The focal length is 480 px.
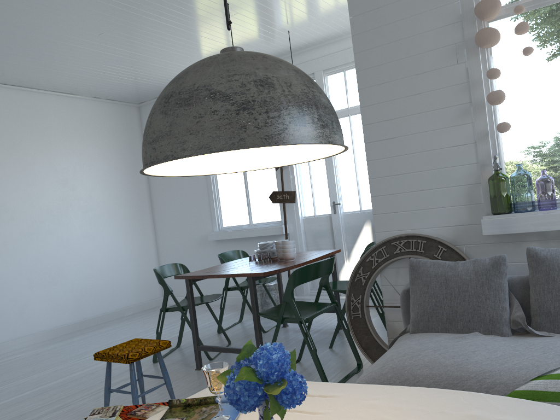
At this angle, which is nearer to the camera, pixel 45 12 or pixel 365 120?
pixel 365 120

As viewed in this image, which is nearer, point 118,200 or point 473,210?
point 473,210

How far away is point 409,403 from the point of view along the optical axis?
1686 mm

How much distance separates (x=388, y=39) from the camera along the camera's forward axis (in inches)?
150

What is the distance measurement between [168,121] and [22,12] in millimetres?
4584

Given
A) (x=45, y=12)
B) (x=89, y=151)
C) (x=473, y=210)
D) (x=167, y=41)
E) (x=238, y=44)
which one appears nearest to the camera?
(x=473, y=210)

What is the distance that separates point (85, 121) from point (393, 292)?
606 centimetres

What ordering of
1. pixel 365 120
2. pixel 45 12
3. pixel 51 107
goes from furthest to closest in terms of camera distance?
pixel 51 107, pixel 45 12, pixel 365 120

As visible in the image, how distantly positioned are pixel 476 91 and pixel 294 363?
2.80m

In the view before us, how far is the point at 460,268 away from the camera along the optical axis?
10.3 ft

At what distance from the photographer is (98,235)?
788cm

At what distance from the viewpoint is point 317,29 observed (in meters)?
6.19

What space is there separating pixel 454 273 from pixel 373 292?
1660 mm

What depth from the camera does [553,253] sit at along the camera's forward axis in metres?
2.93

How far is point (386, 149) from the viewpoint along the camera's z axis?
390 centimetres

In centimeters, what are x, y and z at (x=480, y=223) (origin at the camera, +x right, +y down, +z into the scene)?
(147, 3, 356)

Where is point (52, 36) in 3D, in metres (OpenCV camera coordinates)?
(-2.54, -2.03, 5.41)

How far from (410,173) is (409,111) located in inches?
18.7

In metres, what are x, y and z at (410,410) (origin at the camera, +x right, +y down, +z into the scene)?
(0.44, 0.65, 1.63)

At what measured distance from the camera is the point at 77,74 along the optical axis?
678cm

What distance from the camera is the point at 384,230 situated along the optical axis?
3.97 meters

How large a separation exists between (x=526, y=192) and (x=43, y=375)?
9078 millimetres

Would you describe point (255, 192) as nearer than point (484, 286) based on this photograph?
No
